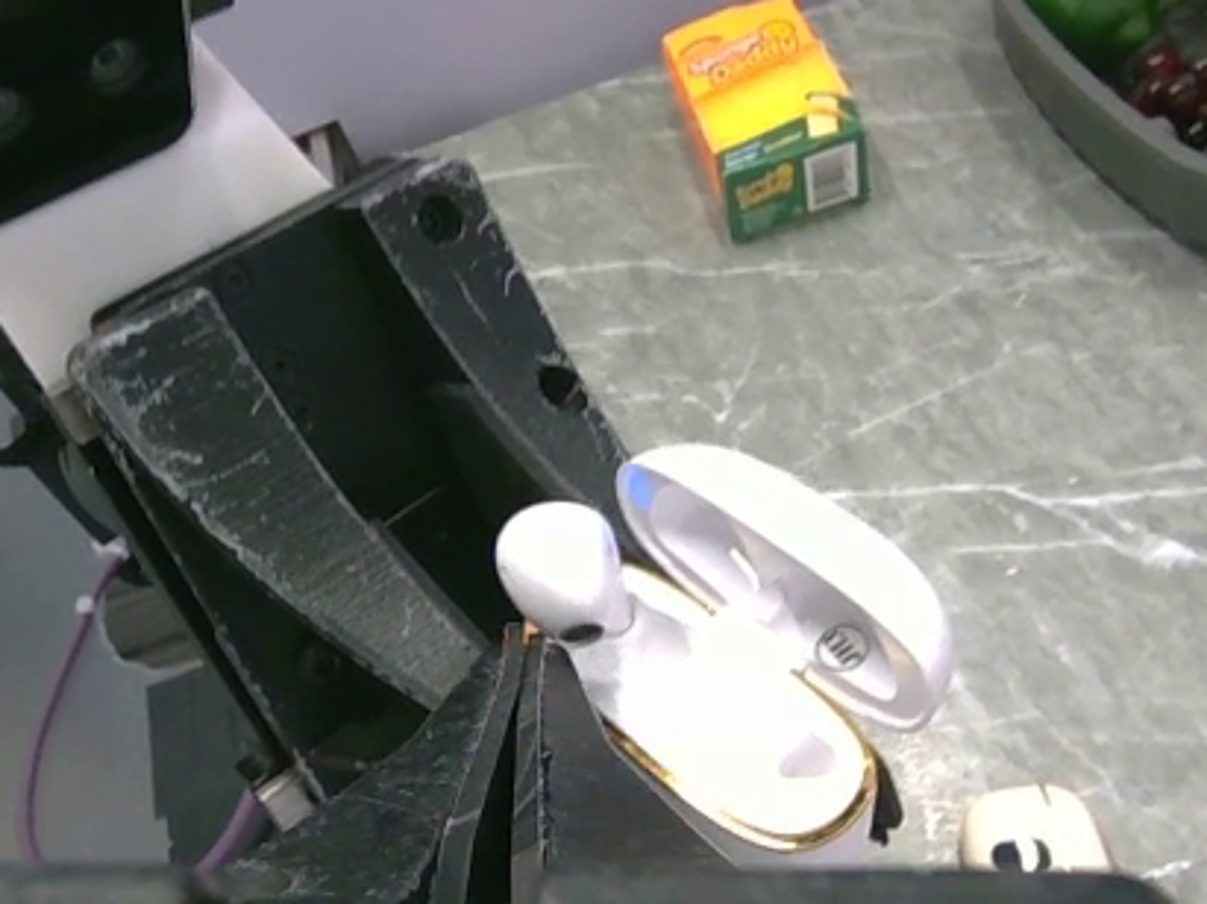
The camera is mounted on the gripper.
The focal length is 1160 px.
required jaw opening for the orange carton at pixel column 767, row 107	7.8 centimeters
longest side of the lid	5.0 centimeters
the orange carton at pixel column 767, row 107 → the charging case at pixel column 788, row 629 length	47.1 centimeters
